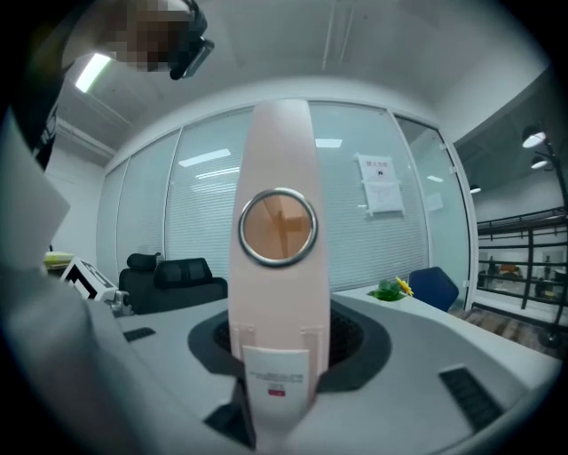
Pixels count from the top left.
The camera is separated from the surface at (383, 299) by 411 mm.
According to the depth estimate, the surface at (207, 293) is 693 mm from the camera.
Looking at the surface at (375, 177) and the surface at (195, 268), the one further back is the surface at (375, 177).
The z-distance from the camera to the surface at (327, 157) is 924 mm.
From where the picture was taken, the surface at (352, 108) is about 979 mm away.
